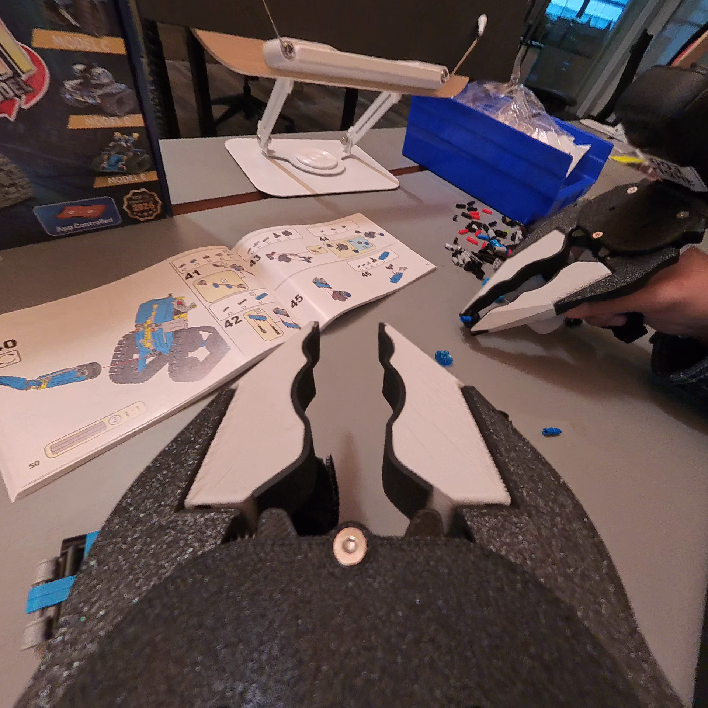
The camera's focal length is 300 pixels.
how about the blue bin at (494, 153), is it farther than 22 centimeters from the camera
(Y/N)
Y
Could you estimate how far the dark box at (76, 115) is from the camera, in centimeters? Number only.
20.5
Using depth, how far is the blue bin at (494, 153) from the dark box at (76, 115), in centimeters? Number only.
48.2
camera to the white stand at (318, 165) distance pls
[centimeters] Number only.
42.2
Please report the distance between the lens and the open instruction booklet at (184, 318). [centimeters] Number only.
22.0
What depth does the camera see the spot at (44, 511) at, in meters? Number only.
0.145
